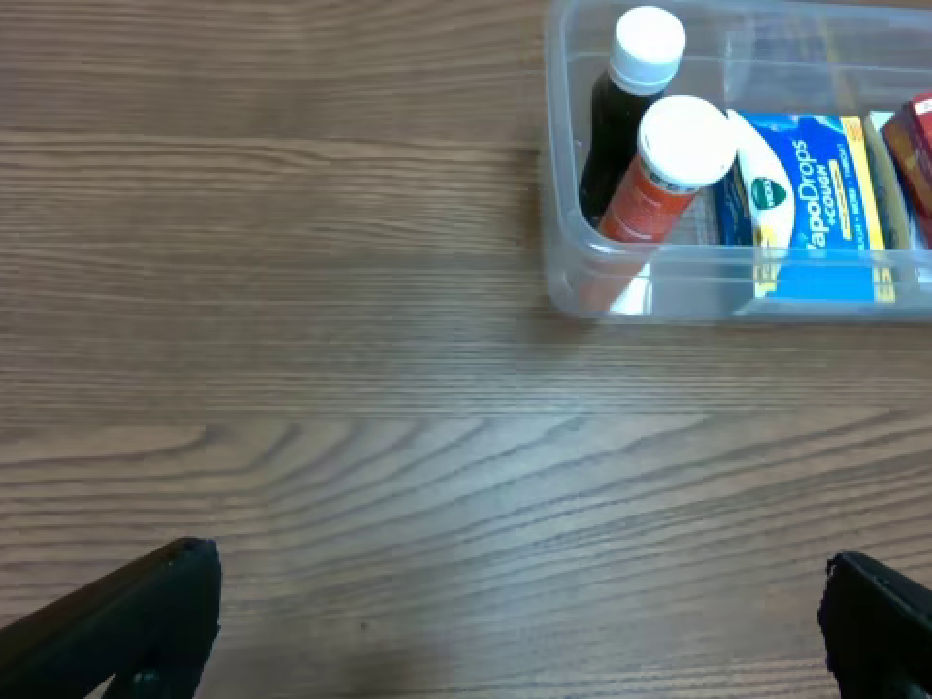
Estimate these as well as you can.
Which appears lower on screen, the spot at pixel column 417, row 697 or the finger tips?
the spot at pixel column 417, row 697

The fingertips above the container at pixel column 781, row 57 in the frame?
no

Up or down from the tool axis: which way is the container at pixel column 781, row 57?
up

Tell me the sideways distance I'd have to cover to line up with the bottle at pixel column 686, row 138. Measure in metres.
0.057 right

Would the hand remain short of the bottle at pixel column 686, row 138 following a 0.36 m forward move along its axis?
no

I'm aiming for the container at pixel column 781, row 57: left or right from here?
right

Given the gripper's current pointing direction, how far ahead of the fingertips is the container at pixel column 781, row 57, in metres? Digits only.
0.277

